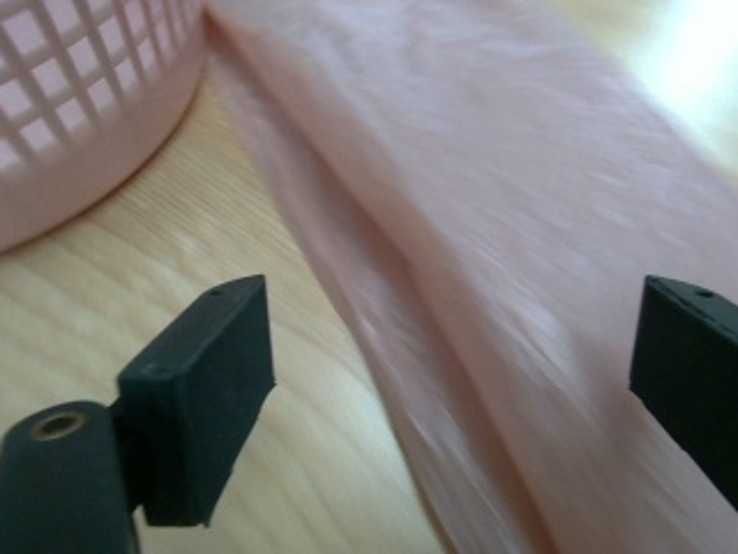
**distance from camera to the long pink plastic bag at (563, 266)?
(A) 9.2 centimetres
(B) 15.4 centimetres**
B

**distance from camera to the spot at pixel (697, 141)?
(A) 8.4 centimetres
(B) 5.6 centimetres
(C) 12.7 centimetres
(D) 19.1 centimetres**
D

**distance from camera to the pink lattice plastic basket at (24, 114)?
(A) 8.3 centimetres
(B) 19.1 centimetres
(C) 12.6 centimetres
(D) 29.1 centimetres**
C

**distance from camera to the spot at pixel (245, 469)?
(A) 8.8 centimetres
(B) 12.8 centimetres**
B

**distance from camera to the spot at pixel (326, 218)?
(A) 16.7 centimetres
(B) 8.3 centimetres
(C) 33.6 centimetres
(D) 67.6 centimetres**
A

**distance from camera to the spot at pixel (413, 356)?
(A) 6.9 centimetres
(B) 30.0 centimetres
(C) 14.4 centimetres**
C

